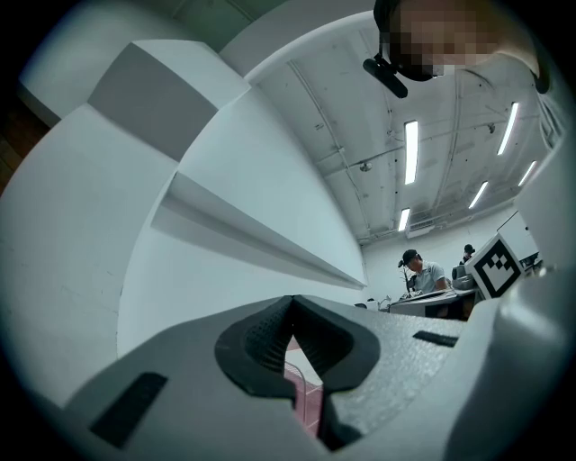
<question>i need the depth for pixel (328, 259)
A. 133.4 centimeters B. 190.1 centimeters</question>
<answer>A</answer>
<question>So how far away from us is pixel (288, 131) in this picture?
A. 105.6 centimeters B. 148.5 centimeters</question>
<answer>B</answer>
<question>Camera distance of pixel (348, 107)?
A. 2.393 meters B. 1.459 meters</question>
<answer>B</answer>
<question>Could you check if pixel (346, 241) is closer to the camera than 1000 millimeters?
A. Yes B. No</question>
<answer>B</answer>
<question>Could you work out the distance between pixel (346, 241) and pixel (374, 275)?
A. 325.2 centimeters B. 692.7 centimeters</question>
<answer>A</answer>
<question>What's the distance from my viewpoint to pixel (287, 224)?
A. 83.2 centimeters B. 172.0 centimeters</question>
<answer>A</answer>
